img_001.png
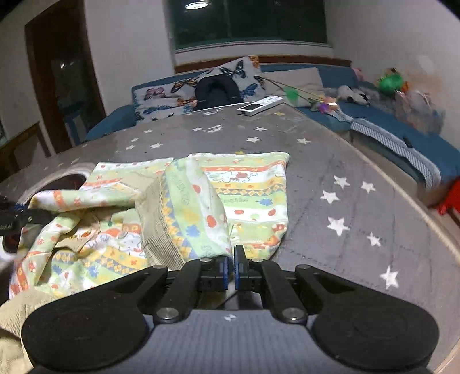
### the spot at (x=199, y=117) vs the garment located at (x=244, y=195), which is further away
The spot at (x=199, y=117).

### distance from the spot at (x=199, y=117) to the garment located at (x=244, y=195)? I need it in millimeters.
363 mm.

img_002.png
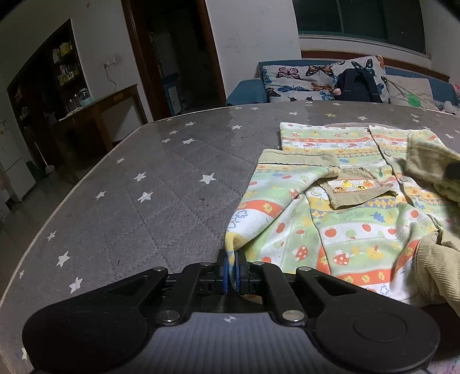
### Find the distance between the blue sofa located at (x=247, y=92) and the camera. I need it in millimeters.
1235 mm.

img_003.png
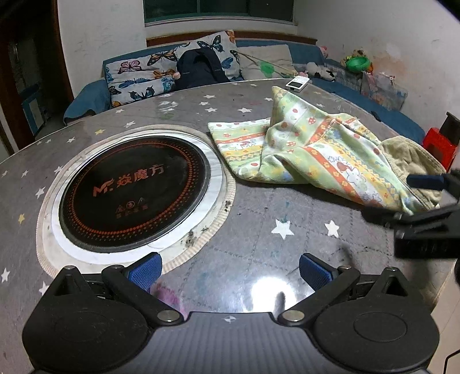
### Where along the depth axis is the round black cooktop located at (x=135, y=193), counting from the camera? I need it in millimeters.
255 mm.

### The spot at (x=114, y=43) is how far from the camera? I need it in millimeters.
1250 mm.

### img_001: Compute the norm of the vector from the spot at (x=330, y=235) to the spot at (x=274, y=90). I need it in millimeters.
1788 mm.

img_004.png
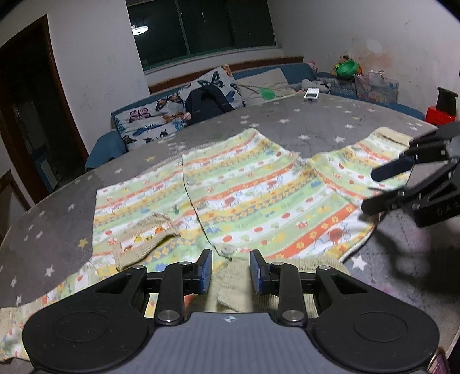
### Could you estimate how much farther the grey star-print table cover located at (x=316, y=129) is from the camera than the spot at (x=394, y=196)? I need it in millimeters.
259 mm.

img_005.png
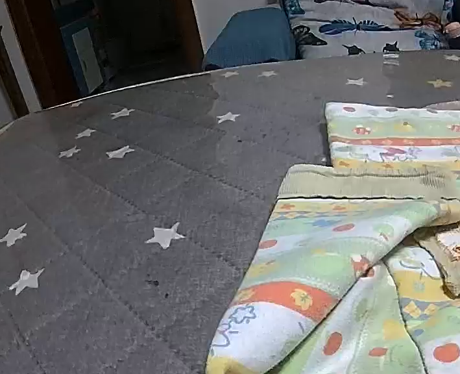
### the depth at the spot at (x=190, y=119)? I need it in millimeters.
449 mm.

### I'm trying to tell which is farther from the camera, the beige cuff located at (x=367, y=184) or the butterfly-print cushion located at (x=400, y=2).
The butterfly-print cushion.

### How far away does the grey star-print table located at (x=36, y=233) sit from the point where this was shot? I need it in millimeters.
319 mm.

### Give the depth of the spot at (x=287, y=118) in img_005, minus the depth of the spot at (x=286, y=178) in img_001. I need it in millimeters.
142 mm.

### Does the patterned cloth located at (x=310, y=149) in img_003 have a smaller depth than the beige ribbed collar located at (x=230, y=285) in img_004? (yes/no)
No.

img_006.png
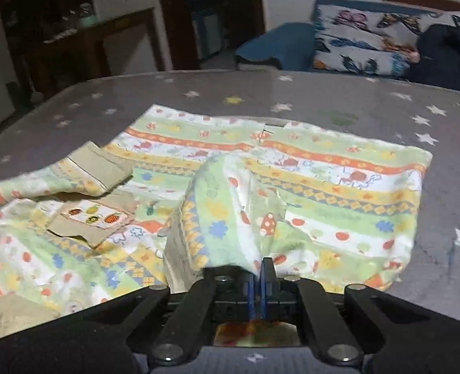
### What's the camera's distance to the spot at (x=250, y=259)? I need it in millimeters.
124 mm.

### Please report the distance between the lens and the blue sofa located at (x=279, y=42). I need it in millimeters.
1193 mm.

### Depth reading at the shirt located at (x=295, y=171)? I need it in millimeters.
256 mm.

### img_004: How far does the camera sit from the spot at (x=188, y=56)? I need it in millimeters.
2185 mm.

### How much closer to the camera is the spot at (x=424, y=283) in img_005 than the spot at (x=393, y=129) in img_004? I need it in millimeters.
170 mm.

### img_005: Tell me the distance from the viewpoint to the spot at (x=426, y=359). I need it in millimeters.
152 mm.

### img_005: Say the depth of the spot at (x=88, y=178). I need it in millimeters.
380 mm.

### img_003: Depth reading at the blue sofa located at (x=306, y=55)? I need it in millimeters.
1819 mm.

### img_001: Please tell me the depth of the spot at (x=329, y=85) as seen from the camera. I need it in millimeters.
1711 mm.

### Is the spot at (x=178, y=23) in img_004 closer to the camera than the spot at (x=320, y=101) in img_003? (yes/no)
No.

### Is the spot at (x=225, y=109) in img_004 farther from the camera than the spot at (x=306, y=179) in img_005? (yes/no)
Yes.

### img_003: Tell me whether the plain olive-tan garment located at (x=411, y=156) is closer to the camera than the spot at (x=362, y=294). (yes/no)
No.

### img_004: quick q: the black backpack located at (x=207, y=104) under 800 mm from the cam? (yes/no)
No.

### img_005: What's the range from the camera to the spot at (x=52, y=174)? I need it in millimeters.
407 mm.

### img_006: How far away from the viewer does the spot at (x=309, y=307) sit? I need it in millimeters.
76 mm.

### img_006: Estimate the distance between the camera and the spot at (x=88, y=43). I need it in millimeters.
1652 mm.

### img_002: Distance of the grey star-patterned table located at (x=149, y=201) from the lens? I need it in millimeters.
265 mm.

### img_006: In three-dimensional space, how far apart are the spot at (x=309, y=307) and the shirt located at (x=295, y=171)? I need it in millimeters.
189 mm.

